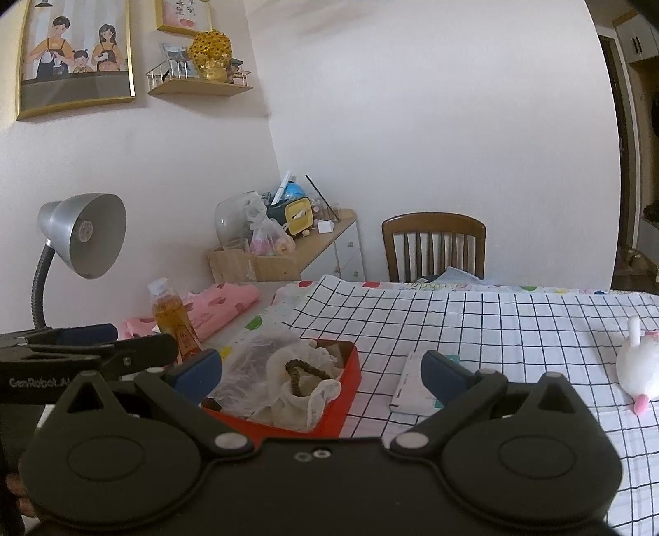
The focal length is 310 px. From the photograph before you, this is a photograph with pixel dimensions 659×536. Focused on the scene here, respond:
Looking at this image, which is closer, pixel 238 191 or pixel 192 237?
pixel 192 237

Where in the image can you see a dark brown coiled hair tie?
[303, 371]

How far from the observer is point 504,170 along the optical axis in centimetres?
103.8

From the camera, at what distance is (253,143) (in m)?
1.231

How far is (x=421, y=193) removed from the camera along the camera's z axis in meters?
1.225

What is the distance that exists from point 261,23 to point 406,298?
145.9 centimetres

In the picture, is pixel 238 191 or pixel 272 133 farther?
pixel 272 133

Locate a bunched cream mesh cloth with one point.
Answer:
(301, 396)

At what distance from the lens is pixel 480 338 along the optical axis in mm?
484

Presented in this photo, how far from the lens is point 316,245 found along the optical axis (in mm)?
1077

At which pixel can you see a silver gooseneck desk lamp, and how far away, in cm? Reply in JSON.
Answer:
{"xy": [82, 235], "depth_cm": 37.2}

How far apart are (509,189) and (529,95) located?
42.6 cm

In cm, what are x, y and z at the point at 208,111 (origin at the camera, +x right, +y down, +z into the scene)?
(-43.6, -63.8, 97.3)

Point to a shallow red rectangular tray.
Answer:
[348,382]

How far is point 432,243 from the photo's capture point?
4.080 ft

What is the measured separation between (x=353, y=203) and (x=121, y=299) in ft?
3.383

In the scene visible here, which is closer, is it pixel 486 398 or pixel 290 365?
pixel 486 398

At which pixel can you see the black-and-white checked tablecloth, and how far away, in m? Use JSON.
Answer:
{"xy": [474, 326], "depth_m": 0.519}

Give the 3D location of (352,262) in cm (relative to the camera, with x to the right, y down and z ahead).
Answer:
(12.1, -7.7, 129.8)

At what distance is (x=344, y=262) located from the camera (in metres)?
1.230

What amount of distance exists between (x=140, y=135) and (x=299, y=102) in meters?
0.770

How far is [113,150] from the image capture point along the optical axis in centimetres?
65.3
